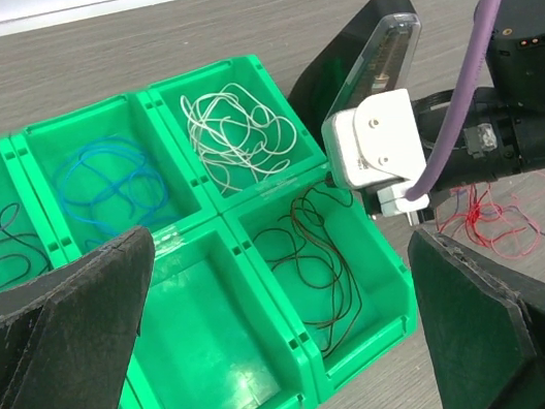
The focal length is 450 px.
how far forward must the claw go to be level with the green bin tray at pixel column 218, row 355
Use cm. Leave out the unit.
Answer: 5.8
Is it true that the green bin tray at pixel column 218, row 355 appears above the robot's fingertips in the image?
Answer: no
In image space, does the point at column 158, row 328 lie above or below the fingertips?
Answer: below
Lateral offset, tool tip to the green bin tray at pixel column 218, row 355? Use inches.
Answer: 2.7 left
